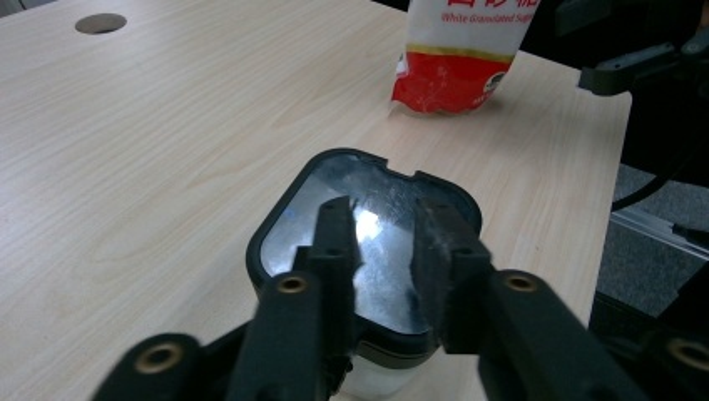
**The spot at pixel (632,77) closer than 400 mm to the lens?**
Yes

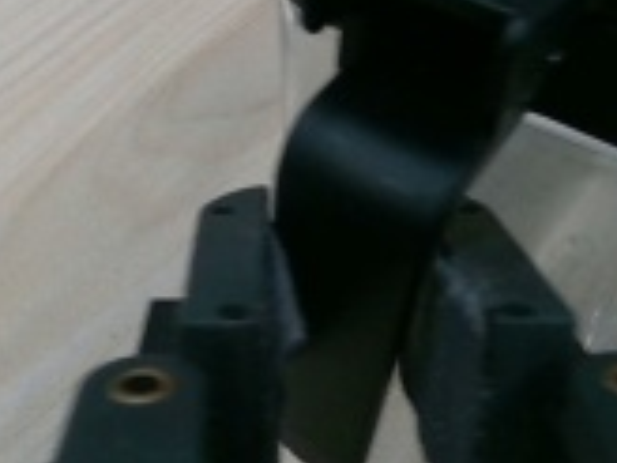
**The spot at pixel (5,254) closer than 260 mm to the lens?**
Yes

